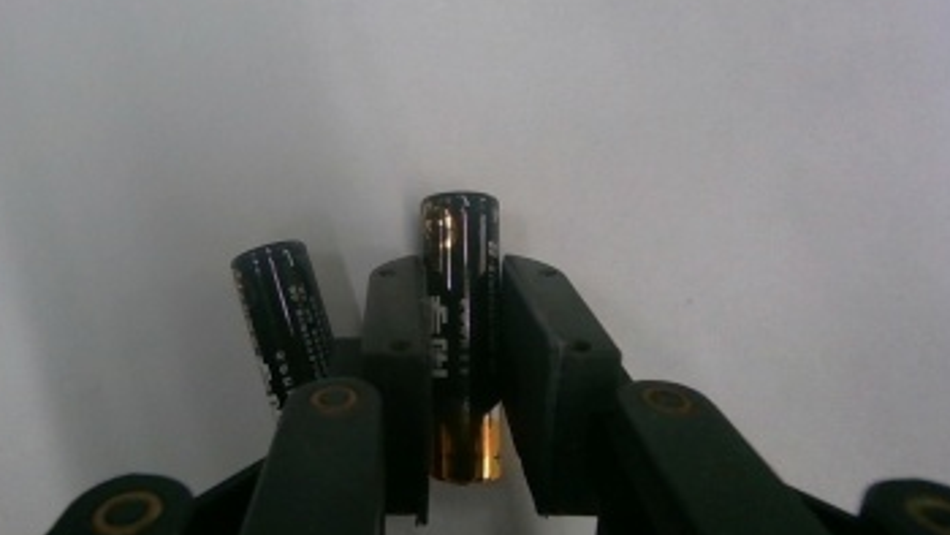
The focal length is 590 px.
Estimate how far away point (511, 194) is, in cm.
11.4
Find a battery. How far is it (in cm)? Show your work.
Location: (289, 327)
Endpoints: (252, 333), (324, 311)
Size in the image = sqrt((324 - 252)**2 + (333 - 311)**2) = 75 px
Actual size ~ 1.3 cm
Distance = focal length * actual size / size in the image = 590 * 1.3 / 75 = 10.2 cm
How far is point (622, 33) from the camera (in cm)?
11.6
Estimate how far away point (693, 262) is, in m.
0.111
